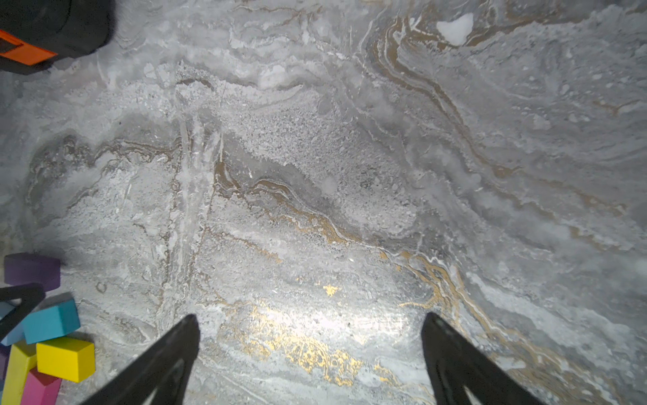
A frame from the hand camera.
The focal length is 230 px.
The gap between the jaw tips and the teal block seen at <48, 324> is about 31 centimeters.
The gap between the jaw tips and the yellow block seen at <66, 355> is about 30 centimeters.
